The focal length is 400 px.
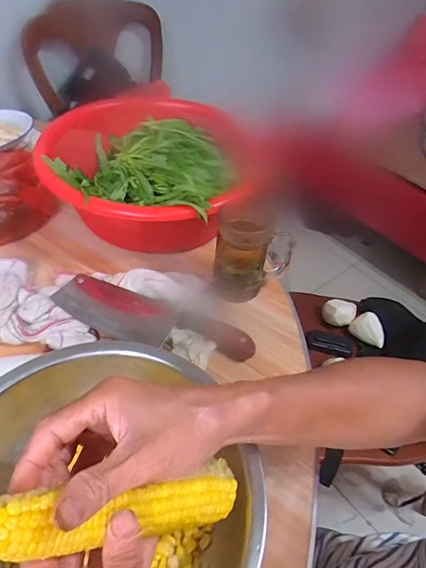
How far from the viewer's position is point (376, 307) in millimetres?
1035

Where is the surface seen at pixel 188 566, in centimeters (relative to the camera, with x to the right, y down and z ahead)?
(-2.1, 24.5, 34.7)

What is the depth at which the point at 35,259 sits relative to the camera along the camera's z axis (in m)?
0.650

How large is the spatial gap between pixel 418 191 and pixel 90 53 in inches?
44.61

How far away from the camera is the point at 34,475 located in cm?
24.9

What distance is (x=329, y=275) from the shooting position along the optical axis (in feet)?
5.907

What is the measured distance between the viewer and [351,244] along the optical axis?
6.274 ft

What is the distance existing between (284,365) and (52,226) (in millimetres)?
464

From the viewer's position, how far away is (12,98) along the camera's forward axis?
1082 mm

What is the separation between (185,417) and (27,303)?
1.230 feet

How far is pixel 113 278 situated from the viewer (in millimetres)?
594

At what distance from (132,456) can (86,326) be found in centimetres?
32.3

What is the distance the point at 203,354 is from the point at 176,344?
39 mm

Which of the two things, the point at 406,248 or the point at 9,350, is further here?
the point at 406,248

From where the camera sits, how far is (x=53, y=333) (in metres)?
0.522

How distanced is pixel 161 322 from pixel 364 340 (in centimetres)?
58.6

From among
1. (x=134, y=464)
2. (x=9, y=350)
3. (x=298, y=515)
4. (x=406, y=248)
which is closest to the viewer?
(x=134, y=464)

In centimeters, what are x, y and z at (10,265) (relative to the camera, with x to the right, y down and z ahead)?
(-30.4, -2.8, 60.3)

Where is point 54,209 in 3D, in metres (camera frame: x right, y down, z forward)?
(-0.283, -0.132, 0.714)

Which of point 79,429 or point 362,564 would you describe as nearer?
point 79,429

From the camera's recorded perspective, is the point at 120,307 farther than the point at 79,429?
Yes

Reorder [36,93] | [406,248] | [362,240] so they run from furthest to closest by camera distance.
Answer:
[362,240], [406,248], [36,93]

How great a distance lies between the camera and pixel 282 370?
20.96 inches
